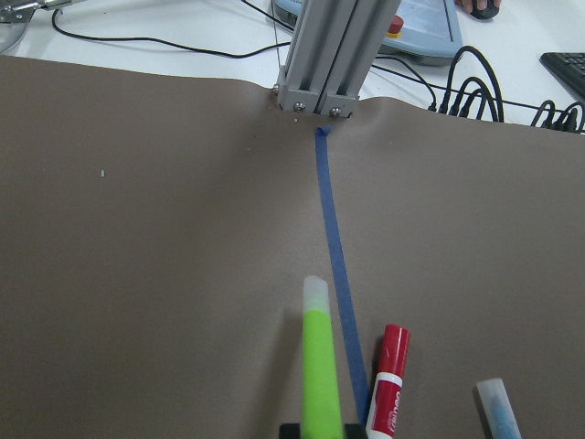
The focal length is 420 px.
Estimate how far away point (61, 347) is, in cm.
22.3
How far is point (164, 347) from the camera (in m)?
0.24
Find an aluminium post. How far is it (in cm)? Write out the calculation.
Pixel: (320, 55)
Endpoints: (292, 38), (371, 65)
Size in the image = sqrt((371 - 292)^2 + (65 - 38)^2) = 83 px
True size ≈ 6.6 cm
Distance from the camera = focal length * true size / size in the image = 420 * 6.6 / 83 = 33.4 cm
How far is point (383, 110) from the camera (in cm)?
39.7
